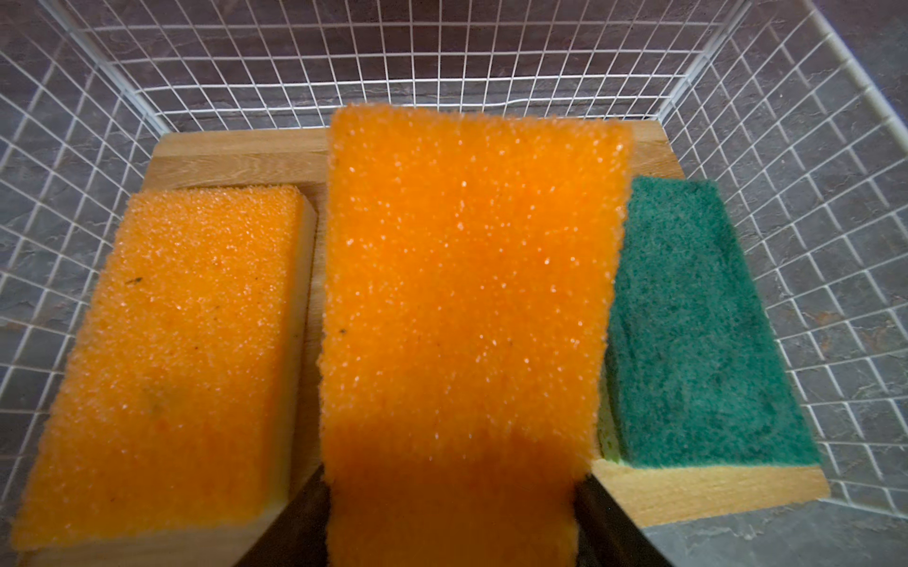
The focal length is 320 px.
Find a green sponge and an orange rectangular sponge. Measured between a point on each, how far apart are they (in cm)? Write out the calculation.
Green sponge: pixel (701, 400), depth ≈ 11.4 cm
Orange rectangular sponge: pixel (477, 207), depth ≈ 6.4 cm
Gap across the image ≈ 10.0 cm
Depth gap = 11.4 − 6.4 = 5.0 cm
Straight-line distance = √(gap across the image² + depth gap²) = √(10.0² + 5.0²) = 11.2 cm
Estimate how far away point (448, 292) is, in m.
0.065
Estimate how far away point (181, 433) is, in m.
0.102
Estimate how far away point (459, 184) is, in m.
0.063
